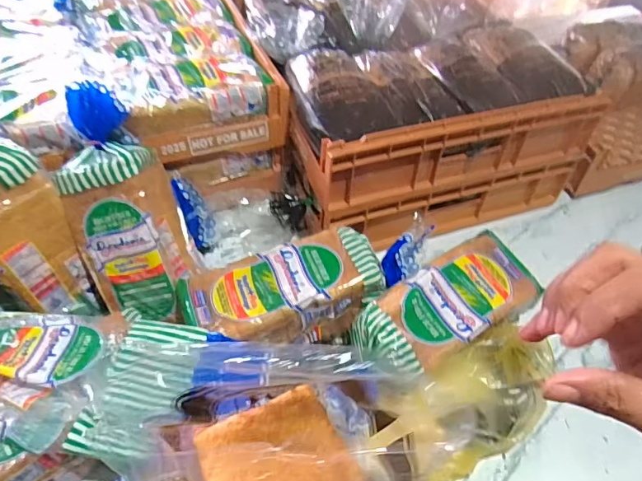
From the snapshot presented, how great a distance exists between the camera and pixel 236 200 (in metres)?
0.83

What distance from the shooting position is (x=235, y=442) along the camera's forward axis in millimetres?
371

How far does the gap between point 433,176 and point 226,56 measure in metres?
0.39

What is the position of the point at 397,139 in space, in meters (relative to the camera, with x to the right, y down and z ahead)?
(0.108, -0.140, 0.665)

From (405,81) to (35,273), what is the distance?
1.953 feet

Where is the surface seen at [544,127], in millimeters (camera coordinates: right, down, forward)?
(353, -178, 744)

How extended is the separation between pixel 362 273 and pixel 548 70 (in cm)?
47.9

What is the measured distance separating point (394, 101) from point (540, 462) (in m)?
0.55

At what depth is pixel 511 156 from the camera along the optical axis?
77.0cm

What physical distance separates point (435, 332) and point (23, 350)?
49.0 centimetres

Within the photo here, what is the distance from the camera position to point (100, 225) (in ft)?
2.13

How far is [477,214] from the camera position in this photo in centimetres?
85.7

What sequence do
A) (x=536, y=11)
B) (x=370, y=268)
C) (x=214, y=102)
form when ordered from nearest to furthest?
(x=370, y=268), (x=214, y=102), (x=536, y=11)

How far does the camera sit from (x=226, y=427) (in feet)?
1.24

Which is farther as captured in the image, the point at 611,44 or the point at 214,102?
the point at 611,44

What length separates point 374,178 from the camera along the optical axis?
2.301 ft

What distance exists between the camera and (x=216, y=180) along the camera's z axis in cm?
84.7

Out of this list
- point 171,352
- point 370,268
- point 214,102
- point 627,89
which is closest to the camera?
point 171,352

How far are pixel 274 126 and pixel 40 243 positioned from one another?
1.257 feet

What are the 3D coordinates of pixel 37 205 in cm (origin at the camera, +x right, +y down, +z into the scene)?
(-35.5, -4.3, 61.6)

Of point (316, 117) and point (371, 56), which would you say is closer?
point (316, 117)

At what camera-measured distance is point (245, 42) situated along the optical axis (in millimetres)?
831
